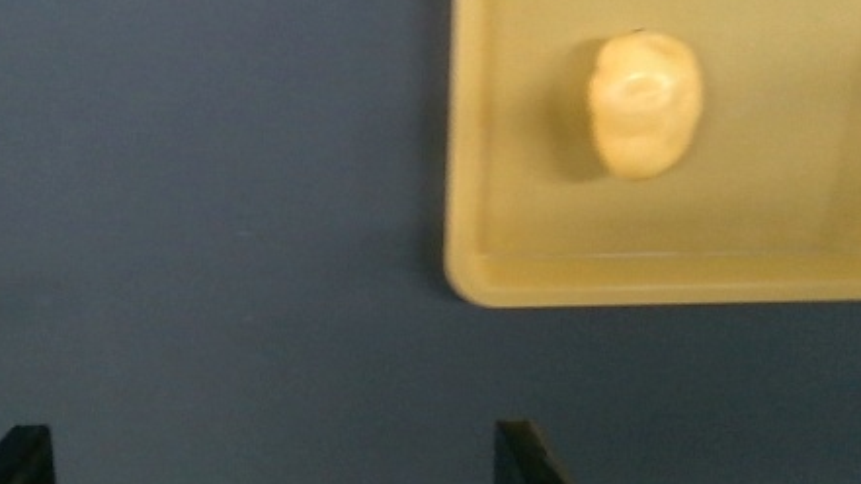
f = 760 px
(1) Up or down from the gripper's aim in the wrist cam: how far to the potato at <643, 104> in centimeters? Number only. Count up as positive.
Solution: +8.6
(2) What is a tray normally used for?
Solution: A tray is normally used for holding or carrying things.
(3) Would the hand remain short of the tray at <496, 100> following a 50 cm forward move along its axis?
Solution: no
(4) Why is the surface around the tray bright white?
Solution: It isn't white; it's dark bluish-grey.
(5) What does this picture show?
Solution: A rounded, pale yellow, potato-like object sits in a yellow tray on a dark surface, with two dark gripper tips at the bottom edge.
